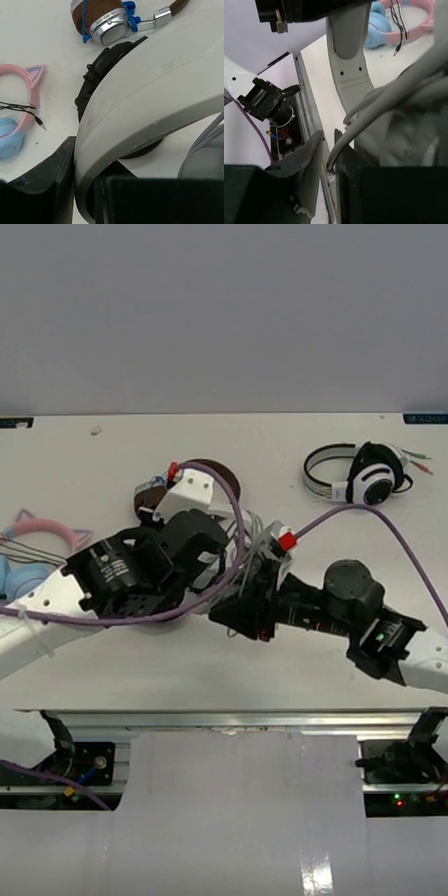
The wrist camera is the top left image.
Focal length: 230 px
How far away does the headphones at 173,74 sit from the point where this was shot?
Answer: 6.9 cm
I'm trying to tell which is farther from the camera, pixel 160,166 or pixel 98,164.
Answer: pixel 160,166
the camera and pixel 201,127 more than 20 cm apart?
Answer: yep
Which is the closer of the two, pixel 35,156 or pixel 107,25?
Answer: pixel 107,25
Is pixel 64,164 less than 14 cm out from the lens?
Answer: yep
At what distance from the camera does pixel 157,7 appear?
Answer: 41.0 cm
